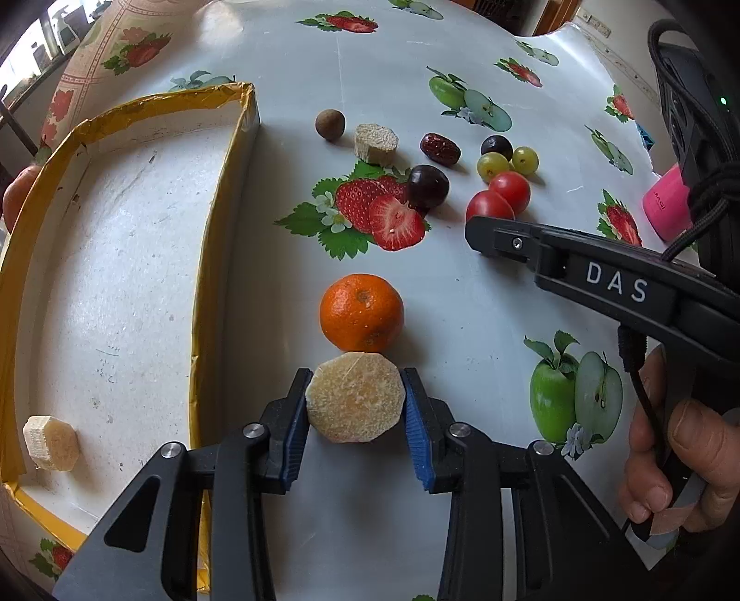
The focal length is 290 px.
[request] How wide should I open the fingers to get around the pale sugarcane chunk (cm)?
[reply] The pale sugarcane chunk is approximately 3.7 cm in width.
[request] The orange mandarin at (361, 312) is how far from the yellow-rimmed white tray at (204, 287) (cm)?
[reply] distance from the yellow-rimmed white tray to the orange mandarin is roughly 6.3 cm
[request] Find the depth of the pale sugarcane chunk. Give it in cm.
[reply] The pale sugarcane chunk sits 9.8 cm from the camera.
